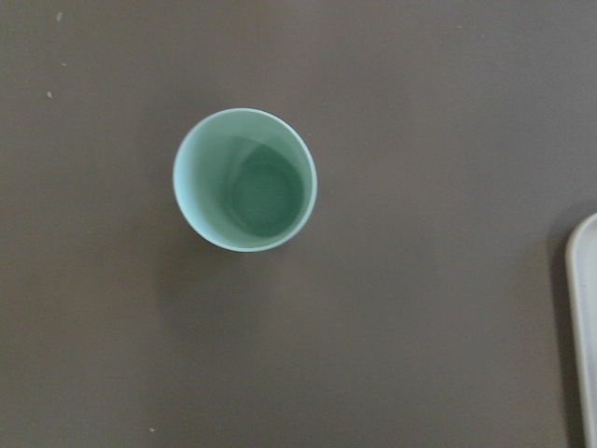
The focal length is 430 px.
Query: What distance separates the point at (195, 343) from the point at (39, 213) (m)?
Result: 0.152 m
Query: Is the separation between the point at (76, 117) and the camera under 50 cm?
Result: yes
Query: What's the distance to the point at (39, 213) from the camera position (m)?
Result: 0.322 m
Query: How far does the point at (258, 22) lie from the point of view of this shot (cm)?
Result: 31.8 cm
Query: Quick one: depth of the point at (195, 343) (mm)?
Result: 310 mm
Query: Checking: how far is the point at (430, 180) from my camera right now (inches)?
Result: 12.0 in
